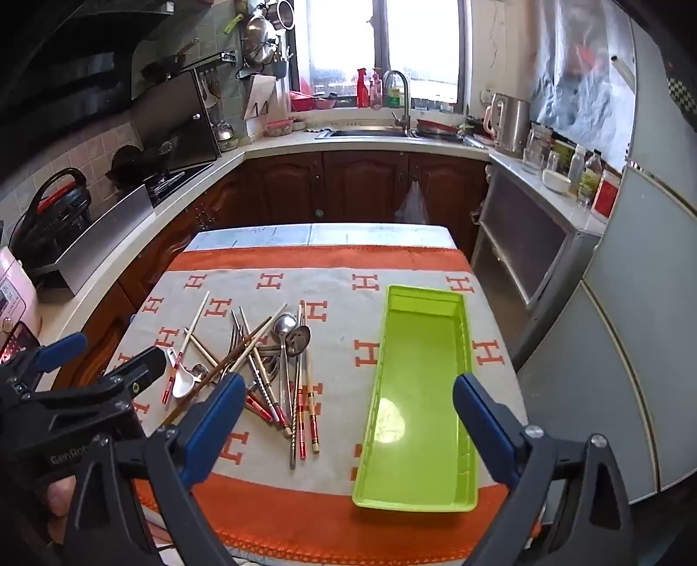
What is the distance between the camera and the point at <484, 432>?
About 81 millimetres
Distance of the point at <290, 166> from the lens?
About 1033 millimetres
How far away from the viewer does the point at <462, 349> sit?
About 337 millimetres
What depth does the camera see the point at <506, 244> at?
About 860 millimetres
